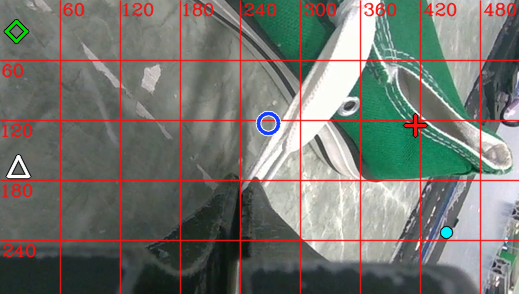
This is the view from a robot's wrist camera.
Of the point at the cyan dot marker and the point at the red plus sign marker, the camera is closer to the point at the red plus sign marker.
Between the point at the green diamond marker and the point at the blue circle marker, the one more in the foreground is the point at the green diamond marker.
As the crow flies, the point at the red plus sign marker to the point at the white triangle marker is 14 centimeters.
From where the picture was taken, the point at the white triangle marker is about 10 centimeters away.
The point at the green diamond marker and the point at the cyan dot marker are 42 centimeters apart.
